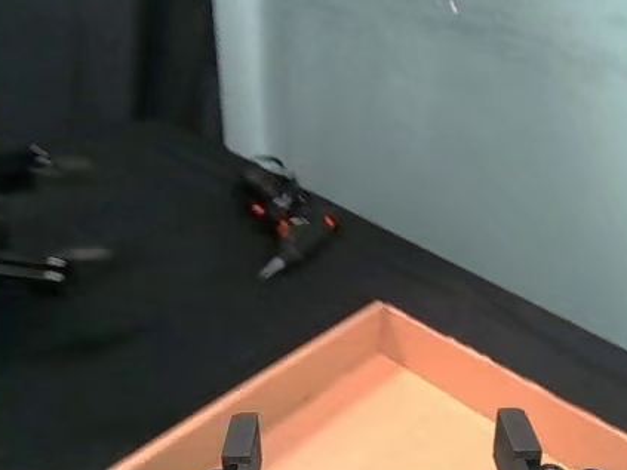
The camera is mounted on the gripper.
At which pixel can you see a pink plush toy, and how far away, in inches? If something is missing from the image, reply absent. absent
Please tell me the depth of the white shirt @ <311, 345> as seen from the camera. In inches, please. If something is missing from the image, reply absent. absent
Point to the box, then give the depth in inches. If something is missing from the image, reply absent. <365, 448>, 13.3 inches
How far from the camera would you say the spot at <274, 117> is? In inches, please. 44.5
